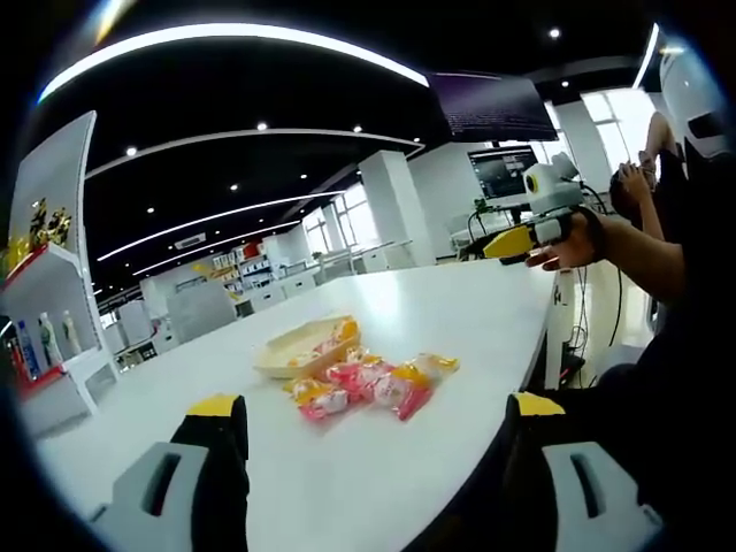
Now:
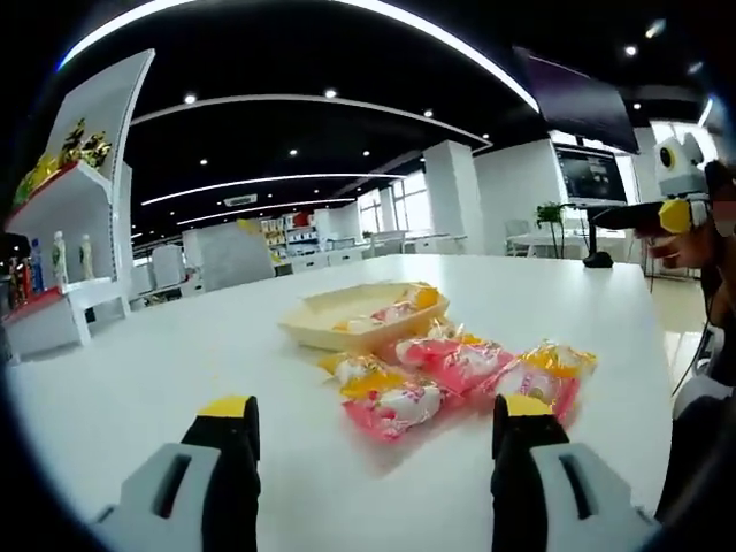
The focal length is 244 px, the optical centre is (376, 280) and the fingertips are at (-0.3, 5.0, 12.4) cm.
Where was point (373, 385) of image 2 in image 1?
[312, 394]
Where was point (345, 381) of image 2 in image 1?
[297, 395]
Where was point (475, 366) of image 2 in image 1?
[366, 378]
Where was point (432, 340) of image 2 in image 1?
[345, 365]
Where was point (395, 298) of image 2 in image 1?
[331, 331]
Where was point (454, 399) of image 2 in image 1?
[355, 397]
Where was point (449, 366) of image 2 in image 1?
[352, 379]
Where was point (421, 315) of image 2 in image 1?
[341, 346]
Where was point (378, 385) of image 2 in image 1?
[314, 394]
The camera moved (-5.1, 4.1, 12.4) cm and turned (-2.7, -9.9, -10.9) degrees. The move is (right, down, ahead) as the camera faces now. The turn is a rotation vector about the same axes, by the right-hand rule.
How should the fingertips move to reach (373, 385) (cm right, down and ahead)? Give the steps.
In image 1: (312, 394)
Lens distortion: too large to triangulate
Depth ≈ 15.0 cm
Right of the camera ≈ -0.2 cm
Down from the camera ≈ 6.9 cm
Offset = (right, down, depth) - fingertips = (-0.2, 6.9, 15.0) - (-0.3, 5.0, 12.4) = (0.1, 1.9, 2.6) cm
Would closing now pinch that exact spot? no
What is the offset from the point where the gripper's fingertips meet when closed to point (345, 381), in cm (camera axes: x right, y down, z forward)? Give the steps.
In image 1: (297, 395)
Lens distortion: too large to triangulate
Depth ≈ 16.1 cm
Right of the camera ≈ -2.2 cm
Down from the camera ≈ 7.1 cm
Offset = (right, down, depth) - fingertips = (-2.2, 7.1, 16.1) - (-0.3, 5.0, 12.4) = (-1.9, 2.1, 3.7) cm
Would closing now pinch that exact spot? no
